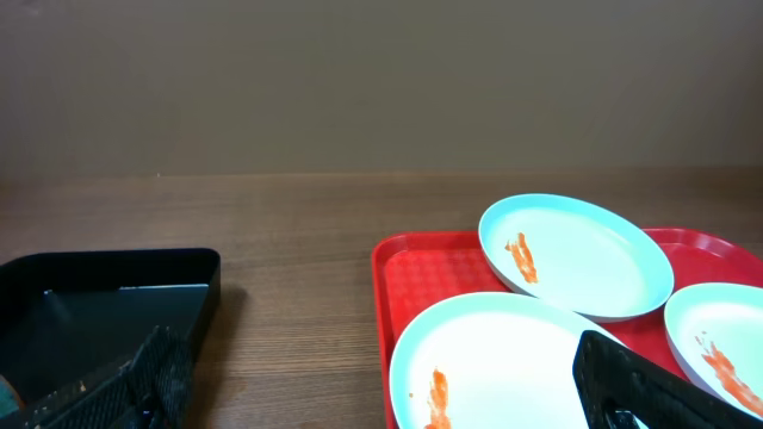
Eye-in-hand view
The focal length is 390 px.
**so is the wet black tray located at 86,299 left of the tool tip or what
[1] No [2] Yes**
[2] Yes

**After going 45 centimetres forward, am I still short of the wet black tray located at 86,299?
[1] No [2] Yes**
[1] No

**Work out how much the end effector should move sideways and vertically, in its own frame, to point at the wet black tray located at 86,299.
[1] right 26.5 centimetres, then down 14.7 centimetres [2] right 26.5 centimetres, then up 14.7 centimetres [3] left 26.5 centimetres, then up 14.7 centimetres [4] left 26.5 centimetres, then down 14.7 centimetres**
[4] left 26.5 centimetres, then down 14.7 centimetres

